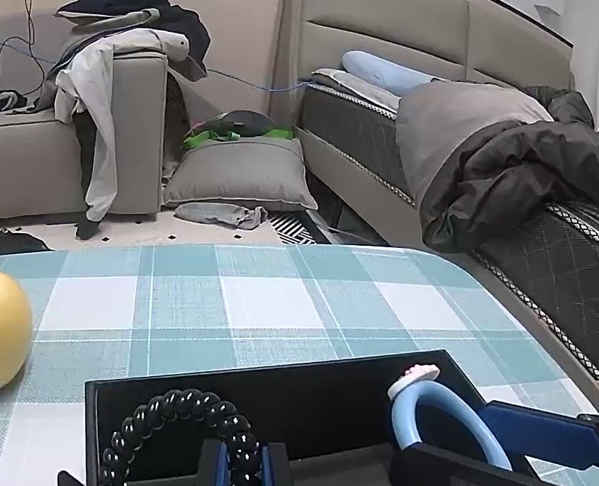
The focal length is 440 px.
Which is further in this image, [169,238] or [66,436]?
[169,238]

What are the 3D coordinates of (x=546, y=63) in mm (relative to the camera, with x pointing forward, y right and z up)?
(2131, 1453, 1142)

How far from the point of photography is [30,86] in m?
1.36

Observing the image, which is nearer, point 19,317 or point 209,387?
point 209,387

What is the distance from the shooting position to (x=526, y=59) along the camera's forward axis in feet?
6.85

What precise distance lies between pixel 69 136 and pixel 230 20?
3.247ft

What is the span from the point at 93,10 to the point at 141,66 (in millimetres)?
319

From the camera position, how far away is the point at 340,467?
21.4 centimetres

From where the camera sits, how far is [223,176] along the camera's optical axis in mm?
1376

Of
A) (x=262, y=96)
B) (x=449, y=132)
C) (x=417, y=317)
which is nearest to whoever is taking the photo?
(x=417, y=317)

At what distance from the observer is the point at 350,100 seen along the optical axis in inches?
53.44

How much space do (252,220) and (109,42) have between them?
69.2cm

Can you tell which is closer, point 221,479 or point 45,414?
point 221,479

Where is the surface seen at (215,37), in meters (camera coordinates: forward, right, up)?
(1.718, -0.319, 0.904)

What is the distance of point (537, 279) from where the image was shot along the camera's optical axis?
2.288ft

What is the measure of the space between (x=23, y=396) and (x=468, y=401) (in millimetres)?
250

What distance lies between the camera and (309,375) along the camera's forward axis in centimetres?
18.4

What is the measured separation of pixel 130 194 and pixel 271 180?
44.0 cm

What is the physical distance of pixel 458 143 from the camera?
31.54 inches

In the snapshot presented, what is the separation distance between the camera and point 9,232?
1077mm

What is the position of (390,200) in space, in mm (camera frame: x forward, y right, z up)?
(1130, 239, 118)

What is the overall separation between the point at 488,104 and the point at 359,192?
51.6 centimetres

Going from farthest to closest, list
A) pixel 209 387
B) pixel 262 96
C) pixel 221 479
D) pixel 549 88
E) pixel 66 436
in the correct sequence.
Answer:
pixel 262 96
pixel 549 88
pixel 66 436
pixel 209 387
pixel 221 479
